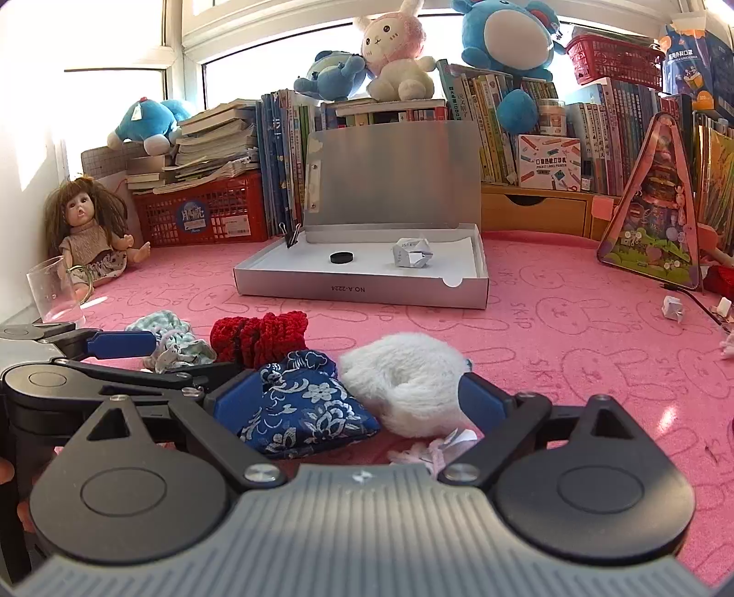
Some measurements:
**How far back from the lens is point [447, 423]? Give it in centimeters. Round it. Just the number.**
18

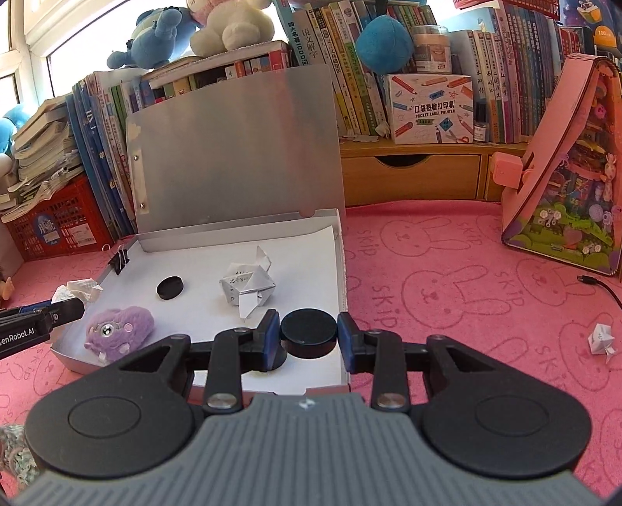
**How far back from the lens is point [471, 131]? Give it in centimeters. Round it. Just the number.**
33

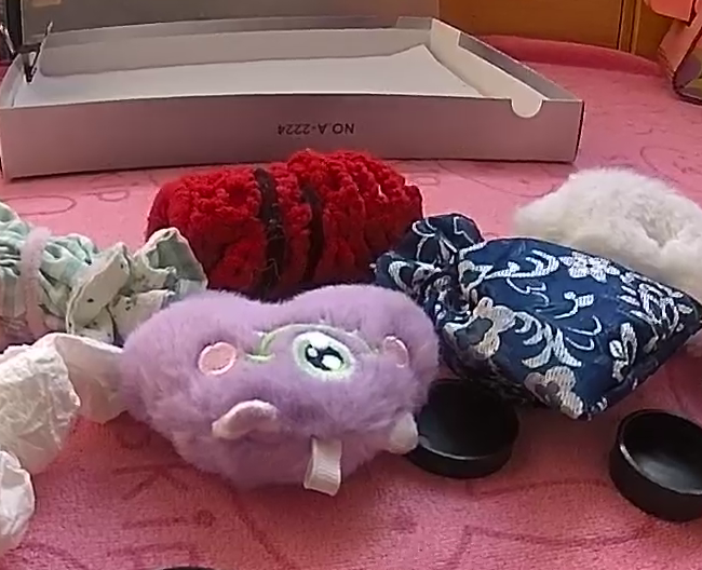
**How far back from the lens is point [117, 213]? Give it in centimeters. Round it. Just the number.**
33

